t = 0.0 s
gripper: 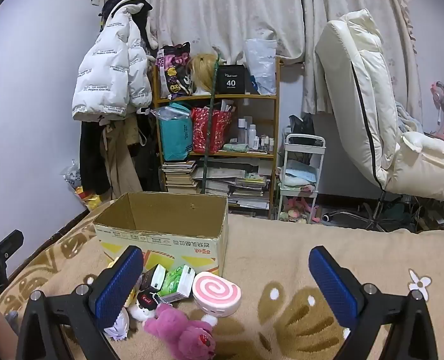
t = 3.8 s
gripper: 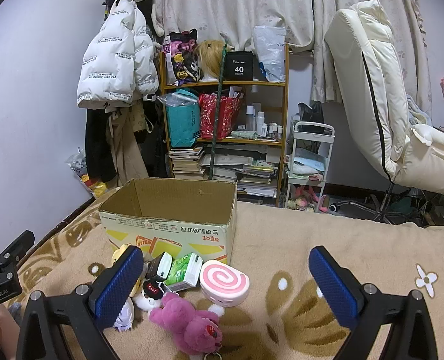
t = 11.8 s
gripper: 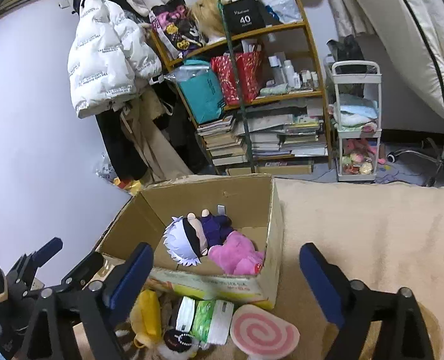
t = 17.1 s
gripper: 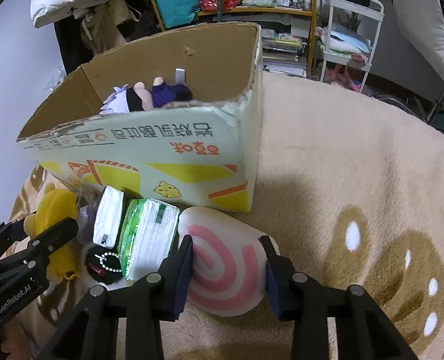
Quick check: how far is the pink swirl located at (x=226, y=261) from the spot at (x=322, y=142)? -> About 17.1 centimeters.
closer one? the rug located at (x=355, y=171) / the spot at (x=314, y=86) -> The rug located at (x=355, y=171).
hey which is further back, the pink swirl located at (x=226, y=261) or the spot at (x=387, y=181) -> The spot at (x=387, y=181).
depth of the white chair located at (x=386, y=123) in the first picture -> About 48.9 centimeters.
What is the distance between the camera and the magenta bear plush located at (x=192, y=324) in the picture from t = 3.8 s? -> About 20.3 centimeters.
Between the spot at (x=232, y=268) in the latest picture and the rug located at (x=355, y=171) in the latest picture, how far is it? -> About 16.5 centimeters.
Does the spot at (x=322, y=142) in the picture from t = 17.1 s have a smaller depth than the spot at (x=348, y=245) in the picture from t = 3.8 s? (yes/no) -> Yes.
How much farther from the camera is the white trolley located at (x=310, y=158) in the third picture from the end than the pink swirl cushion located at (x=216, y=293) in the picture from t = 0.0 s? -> 70.2 centimeters.
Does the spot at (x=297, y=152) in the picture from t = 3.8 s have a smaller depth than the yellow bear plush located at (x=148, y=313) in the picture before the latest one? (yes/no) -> No.
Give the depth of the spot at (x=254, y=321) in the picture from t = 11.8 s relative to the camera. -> About 16.5 centimeters.
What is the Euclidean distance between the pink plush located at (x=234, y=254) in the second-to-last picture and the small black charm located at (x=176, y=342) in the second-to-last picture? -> About 14.3 centimeters.
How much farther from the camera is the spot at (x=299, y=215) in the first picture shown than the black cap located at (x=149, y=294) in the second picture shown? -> 82.3 centimeters.
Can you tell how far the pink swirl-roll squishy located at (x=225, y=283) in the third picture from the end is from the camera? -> About 25.7 centimeters.
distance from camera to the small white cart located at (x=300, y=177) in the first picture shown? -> About 92.9 centimeters.
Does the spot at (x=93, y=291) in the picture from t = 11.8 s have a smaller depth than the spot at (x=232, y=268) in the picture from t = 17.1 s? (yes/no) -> Yes.
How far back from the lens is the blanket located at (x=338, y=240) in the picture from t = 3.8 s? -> About 37.9 centimeters.
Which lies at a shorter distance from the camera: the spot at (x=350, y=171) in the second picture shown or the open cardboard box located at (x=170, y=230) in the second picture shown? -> The open cardboard box located at (x=170, y=230) in the second picture shown.
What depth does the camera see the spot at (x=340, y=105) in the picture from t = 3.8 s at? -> About 103.1 centimeters.
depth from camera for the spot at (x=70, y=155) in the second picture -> About 98.4 centimeters.
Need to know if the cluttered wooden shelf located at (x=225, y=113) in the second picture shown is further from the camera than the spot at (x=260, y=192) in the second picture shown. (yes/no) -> No.
